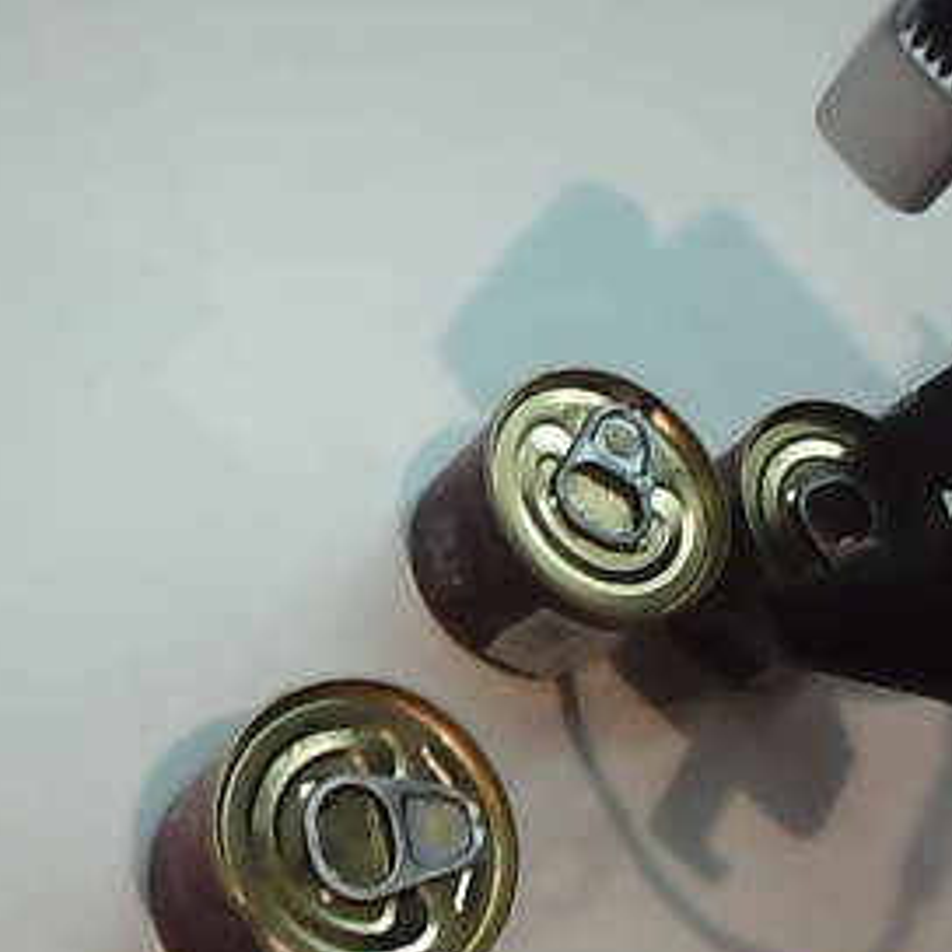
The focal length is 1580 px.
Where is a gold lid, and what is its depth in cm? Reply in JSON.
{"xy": [600, 481], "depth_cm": 30.6}
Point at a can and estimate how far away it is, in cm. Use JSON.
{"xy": [334, 866], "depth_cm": 25.2}
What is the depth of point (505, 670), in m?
0.32
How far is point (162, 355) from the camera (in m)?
0.32
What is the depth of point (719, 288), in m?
0.39
